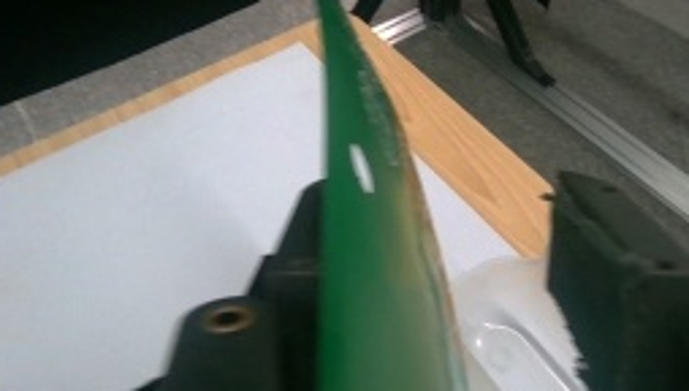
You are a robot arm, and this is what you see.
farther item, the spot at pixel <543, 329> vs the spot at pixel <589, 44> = The spot at pixel <589, 44>
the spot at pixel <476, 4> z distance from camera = 158 cm
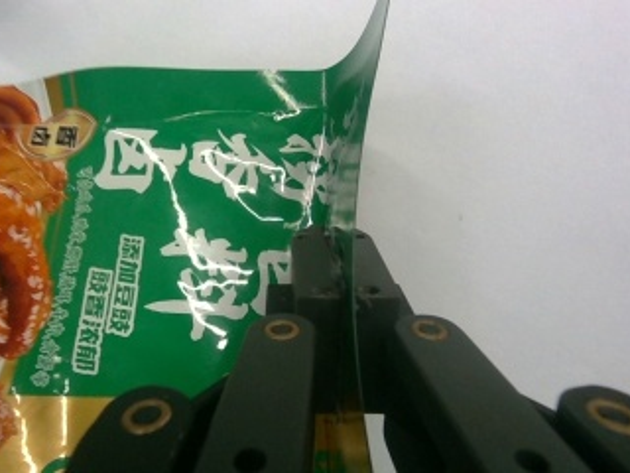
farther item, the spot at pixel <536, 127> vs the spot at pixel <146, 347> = The spot at pixel <536, 127>
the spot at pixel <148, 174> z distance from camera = 14 cm
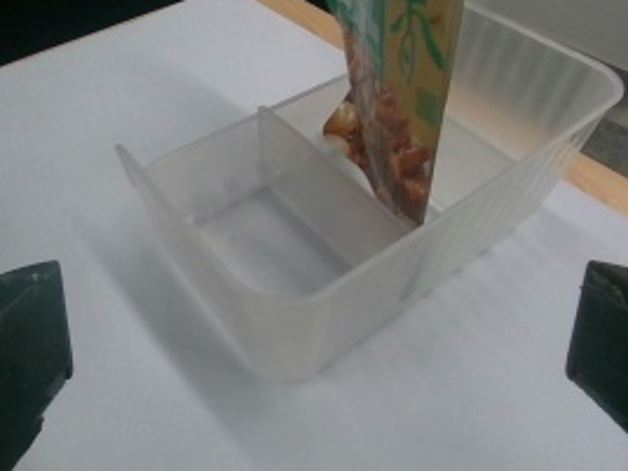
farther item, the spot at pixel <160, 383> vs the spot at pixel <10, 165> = The spot at pixel <10, 165>
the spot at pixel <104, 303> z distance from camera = 28 cm
